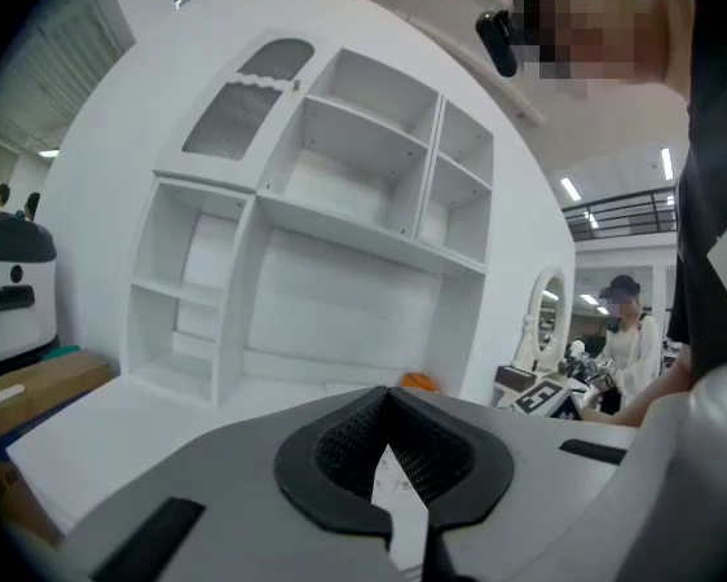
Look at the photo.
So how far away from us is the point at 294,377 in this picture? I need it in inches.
Depth: 25.0 in.

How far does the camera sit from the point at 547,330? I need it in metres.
About 1.179 m from the camera.

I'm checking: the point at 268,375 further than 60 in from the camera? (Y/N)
N.

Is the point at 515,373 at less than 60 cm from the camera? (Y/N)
N.

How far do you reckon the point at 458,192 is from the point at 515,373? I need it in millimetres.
roughly 988 mm

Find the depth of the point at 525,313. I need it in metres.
1.016 m or so.

